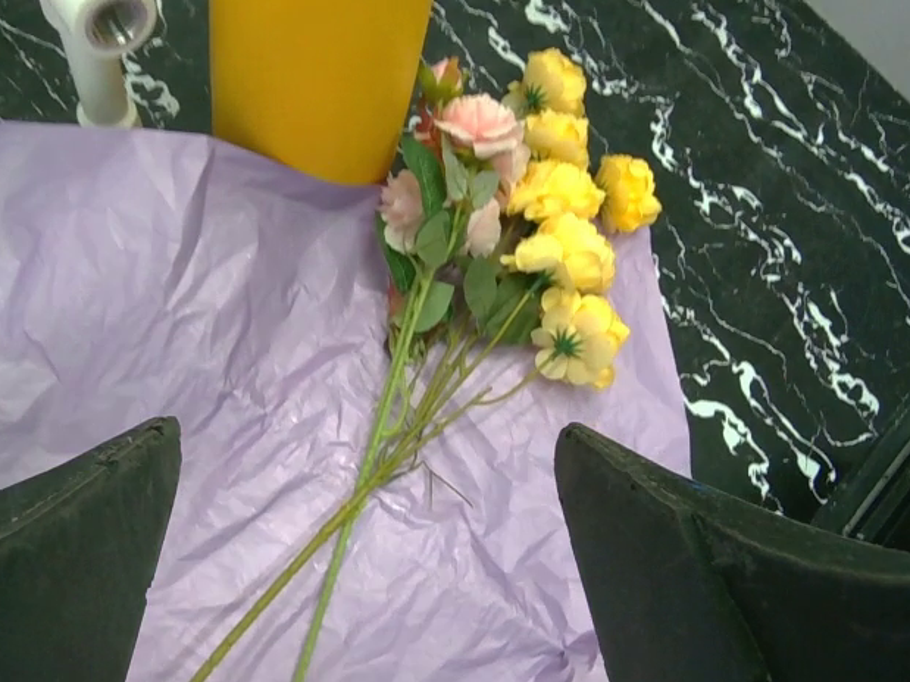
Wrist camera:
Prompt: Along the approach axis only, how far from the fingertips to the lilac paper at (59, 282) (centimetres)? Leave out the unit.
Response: 16.7

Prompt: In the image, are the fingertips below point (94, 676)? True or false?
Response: False.

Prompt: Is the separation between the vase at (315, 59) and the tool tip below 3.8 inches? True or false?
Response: False.

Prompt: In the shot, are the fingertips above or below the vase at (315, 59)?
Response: Below.

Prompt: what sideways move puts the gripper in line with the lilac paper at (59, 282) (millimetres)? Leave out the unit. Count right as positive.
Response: -168

